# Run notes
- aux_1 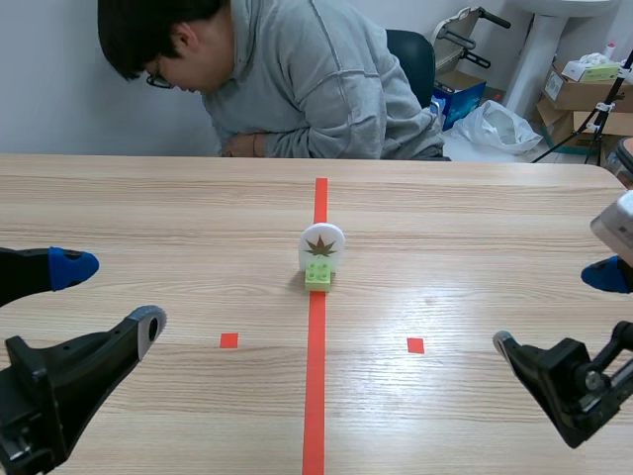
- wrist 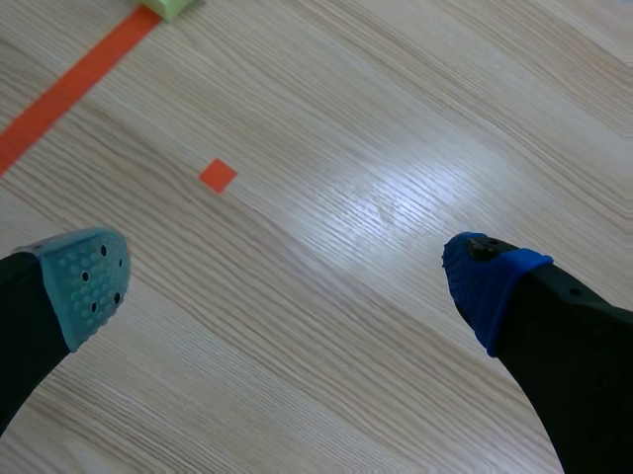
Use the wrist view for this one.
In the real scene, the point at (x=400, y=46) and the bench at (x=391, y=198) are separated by 0.137m, point to point.
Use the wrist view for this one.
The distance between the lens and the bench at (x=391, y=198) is 0.294m.
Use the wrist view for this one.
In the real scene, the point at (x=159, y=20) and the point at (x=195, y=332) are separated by 0.232m, point to point.
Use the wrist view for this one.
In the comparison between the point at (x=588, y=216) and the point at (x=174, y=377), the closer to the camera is the point at (x=174, y=377).
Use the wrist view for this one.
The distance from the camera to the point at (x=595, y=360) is 0.066m.
